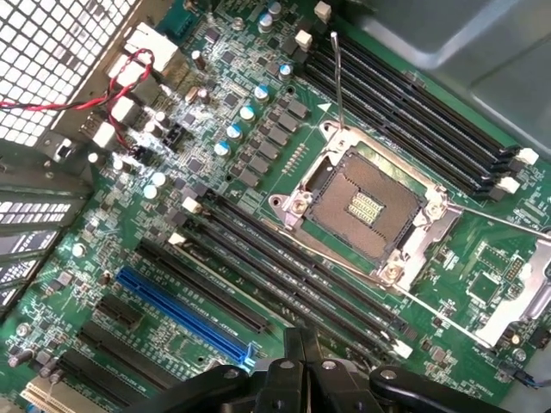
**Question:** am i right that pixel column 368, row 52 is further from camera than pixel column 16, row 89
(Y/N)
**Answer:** Y

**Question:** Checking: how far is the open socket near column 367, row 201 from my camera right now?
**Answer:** roughly 21.4 centimeters

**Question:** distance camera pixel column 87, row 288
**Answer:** roughly 21.0 centimeters

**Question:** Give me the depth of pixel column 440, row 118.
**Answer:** roughly 21.5 centimeters

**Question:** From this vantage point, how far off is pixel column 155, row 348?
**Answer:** roughly 21.1 centimeters

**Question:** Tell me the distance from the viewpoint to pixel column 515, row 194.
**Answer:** roughly 21.7 centimeters

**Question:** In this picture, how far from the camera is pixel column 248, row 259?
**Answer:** roughly 20.7 centimeters

